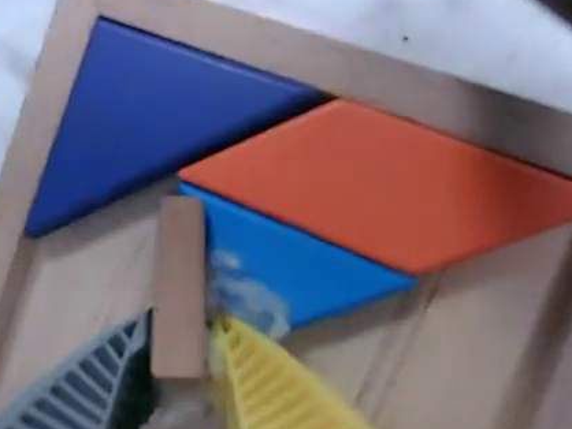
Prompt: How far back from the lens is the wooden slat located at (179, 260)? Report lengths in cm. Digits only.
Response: 11.1

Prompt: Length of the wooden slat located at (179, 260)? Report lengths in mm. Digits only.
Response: 34

